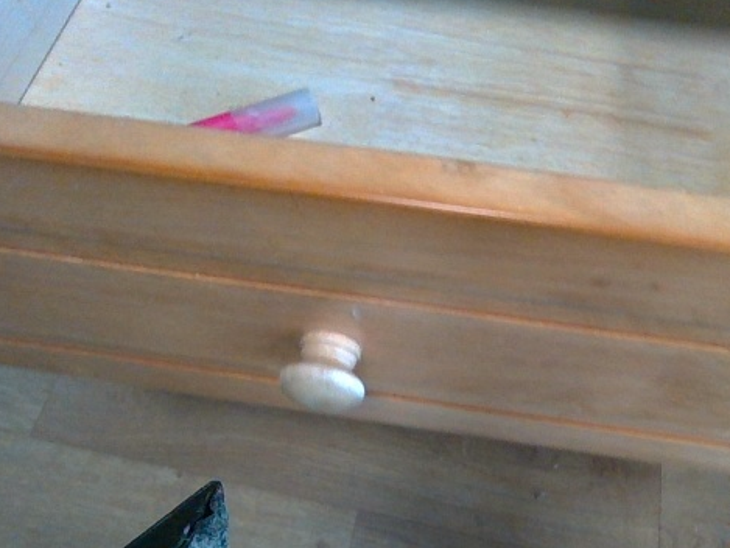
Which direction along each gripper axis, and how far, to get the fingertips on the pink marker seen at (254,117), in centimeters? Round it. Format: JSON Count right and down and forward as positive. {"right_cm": -8, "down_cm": -3, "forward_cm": 20}
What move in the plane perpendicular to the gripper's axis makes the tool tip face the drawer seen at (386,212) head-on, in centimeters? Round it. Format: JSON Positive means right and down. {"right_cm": -1, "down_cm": -3}
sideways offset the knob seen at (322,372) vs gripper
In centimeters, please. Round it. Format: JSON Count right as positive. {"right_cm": -3}
